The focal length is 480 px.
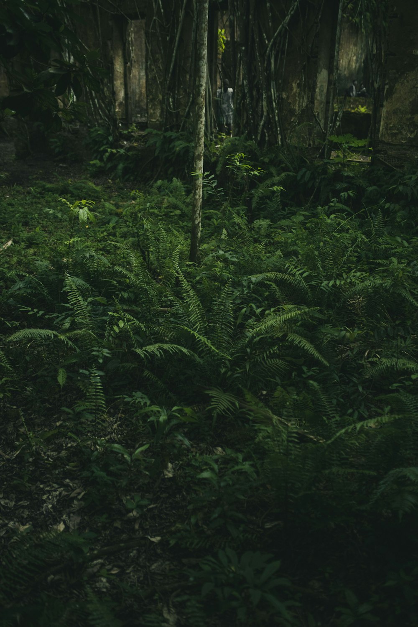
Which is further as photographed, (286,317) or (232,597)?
(286,317)

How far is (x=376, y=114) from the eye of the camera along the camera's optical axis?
7.12 metres

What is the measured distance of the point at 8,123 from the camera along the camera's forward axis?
10.7 metres

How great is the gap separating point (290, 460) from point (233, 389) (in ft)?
3.37

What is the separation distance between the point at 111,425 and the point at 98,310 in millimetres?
1205

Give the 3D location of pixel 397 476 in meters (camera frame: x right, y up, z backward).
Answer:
(0.89, -0.77, -2.28)

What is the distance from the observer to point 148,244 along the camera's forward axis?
520 cm

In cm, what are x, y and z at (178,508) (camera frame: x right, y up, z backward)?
(-17, -107, -264)

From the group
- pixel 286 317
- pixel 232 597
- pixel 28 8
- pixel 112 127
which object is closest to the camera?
pixel 232 597

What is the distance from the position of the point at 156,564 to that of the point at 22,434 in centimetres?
137

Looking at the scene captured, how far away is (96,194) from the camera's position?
8.04 metres

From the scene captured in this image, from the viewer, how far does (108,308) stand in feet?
13.5

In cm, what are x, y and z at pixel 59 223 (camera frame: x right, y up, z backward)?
(-212, 129, -686)

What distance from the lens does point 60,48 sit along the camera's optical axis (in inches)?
103

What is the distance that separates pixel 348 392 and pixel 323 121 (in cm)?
578

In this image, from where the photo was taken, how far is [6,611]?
1.87m

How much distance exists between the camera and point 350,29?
14703 millimetres

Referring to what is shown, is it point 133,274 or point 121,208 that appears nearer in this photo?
point 133,274

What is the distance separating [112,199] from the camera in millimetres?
8086

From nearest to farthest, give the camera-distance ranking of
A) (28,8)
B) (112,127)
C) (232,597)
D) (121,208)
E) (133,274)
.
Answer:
(232,597) → (28,8) → (133,274) → (121,208) → (112,127)

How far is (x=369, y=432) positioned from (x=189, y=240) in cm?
364

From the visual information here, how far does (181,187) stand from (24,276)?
11.6 feet

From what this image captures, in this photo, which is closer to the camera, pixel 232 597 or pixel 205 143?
pixel 232 597
